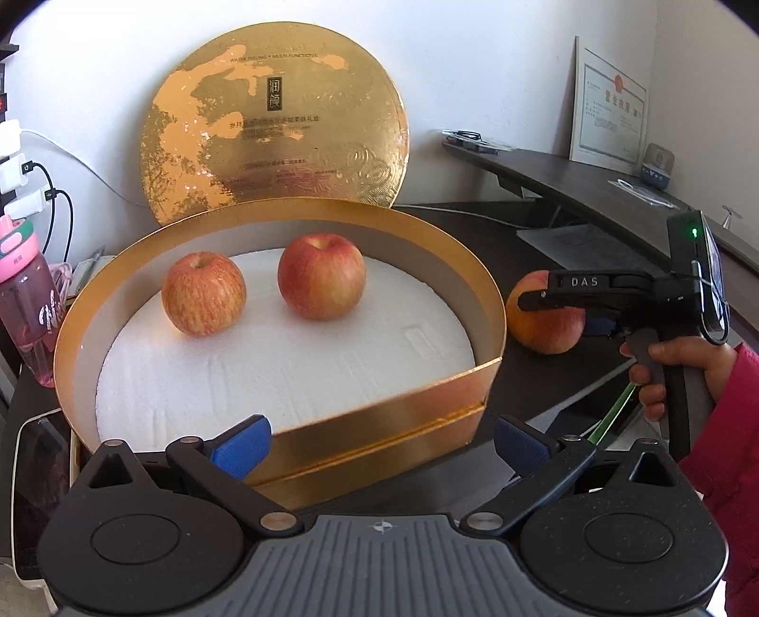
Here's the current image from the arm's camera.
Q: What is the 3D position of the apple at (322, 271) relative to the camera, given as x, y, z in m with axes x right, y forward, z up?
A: (-0.051, 0.282, 0.051)
